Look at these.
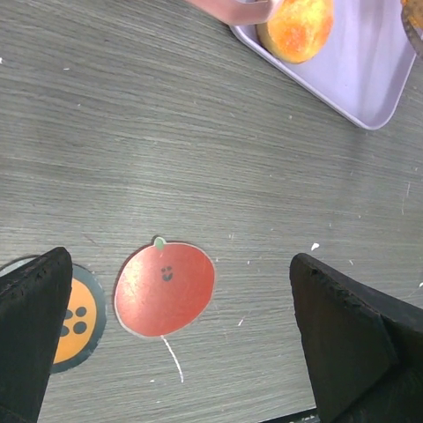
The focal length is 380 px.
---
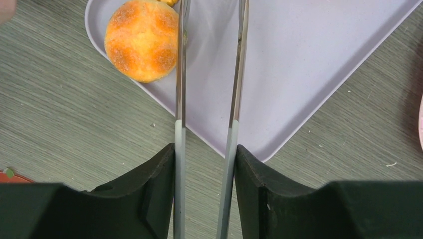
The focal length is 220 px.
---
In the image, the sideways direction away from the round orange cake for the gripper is right.
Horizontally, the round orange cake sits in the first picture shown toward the right.
